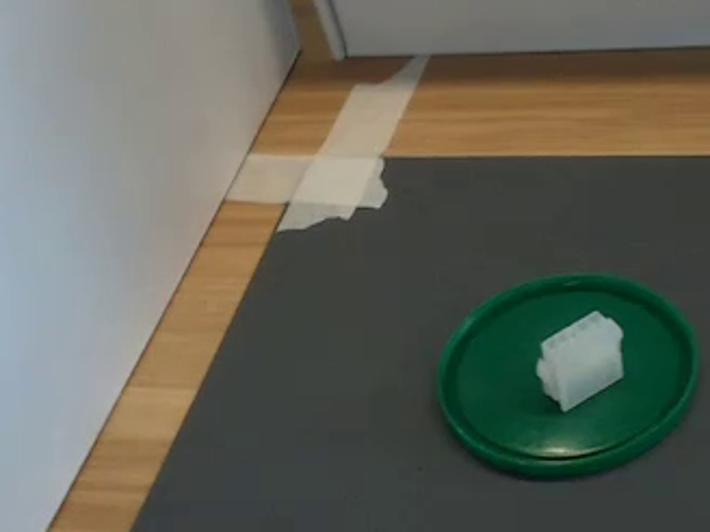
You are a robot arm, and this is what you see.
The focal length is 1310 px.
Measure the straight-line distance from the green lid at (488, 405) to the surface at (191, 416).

approx. 10.9 centimetres

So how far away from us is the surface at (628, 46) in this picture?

approx. 56.5 centimetres

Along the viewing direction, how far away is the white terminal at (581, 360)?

approx. 42.0 centimetres

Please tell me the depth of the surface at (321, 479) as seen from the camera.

approx. 43.5 centimetres

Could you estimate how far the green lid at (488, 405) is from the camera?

approx. 43.4 centimetres

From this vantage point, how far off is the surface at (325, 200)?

approx. 54.1 centimetres

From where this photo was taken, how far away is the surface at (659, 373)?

approx. 42.5 centimetres

